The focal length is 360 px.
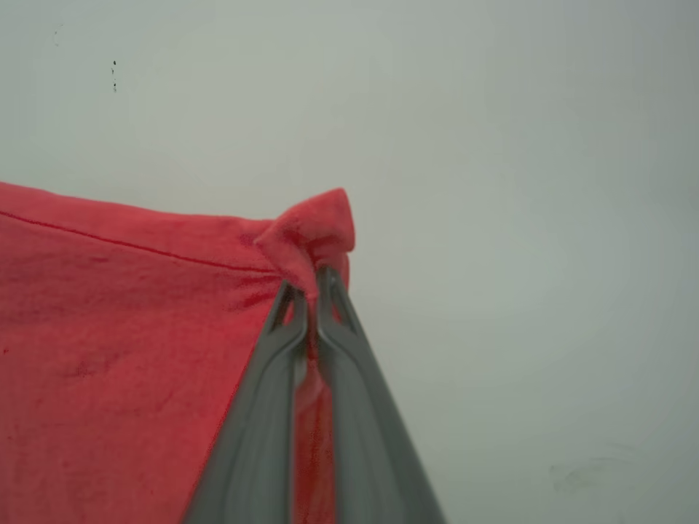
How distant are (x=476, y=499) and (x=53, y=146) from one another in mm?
708

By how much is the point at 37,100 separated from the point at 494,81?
1.730ft

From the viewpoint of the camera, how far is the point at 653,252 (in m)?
0.38

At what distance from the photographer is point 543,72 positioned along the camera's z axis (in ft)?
1.12

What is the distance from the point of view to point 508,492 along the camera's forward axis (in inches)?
18.33

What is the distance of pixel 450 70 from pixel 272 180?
0.21m

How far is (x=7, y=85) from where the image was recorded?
389 millimetres

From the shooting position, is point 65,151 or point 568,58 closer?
point 568,58

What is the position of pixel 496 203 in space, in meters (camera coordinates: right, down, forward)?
(0.148, -0.060, 0.381)

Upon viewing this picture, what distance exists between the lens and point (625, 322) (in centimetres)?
40.0

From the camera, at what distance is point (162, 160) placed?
0.40 meters

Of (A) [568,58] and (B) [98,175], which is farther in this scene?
(B) [98,175]

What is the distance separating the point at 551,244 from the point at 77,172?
55.9cm

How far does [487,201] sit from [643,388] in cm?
27.3

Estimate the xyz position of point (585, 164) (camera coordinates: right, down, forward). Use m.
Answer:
(0.227, -0.094, 0.367)

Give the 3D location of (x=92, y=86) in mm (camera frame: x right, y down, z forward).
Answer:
(-305, -211, 383)

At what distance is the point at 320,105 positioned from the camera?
369 mm

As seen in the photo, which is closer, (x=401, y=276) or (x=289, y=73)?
(x=289, y=73)

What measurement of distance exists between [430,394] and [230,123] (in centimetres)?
39.2

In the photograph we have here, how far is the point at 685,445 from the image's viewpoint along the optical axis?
0.43 meters

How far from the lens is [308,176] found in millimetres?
389
